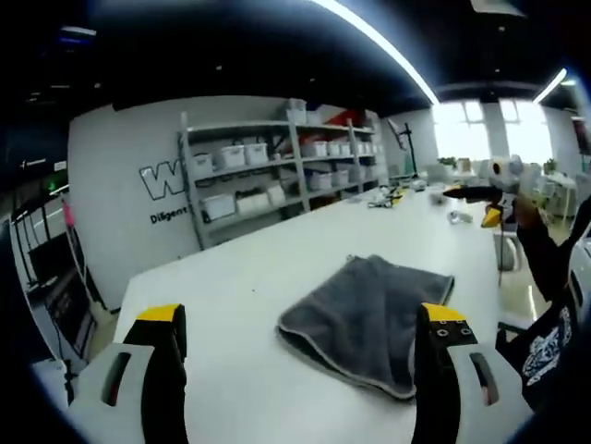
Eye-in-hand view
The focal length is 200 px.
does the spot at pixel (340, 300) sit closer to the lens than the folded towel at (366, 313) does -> no
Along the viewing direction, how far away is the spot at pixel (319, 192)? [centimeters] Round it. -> 311 cm
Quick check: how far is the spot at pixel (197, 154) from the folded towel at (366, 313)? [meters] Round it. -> 2.75 m
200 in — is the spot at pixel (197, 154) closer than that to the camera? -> yes
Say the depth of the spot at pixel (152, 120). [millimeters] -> 1878 mm
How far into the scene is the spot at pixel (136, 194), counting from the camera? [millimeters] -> 1856 mm
